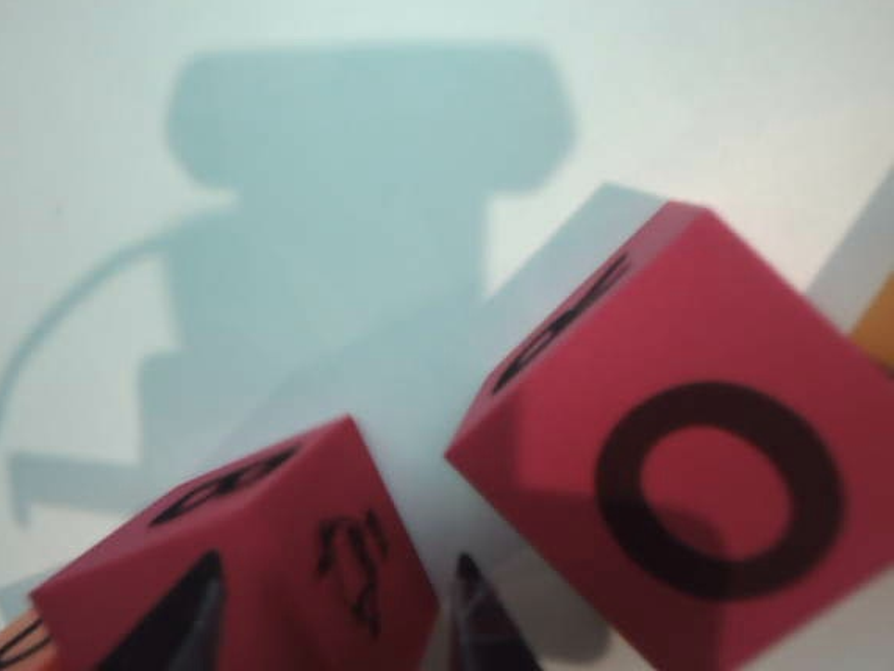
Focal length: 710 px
Q: If a tool must reach the red block @ column 683, row 437 from the side facing the orange block @ column 21, row 648, is that left or right, from the camera's view?
A: left
Q: In the camera view, is neither 'the gripper is left of the red block @ column 683, row 437' nor 'the red block @ column 683, row 437 is right of the gripper' false?
A: yes
Q: Pushing the orange block @ column 21, row 648 rightward: does that bring it nearer the image centre?
A: yes
Q: Suppose someone insists the red block @ column 683, row 437 is not closer to the camera than the orange block @ column 21, row 648. Are they wrong or right?
A: wrong
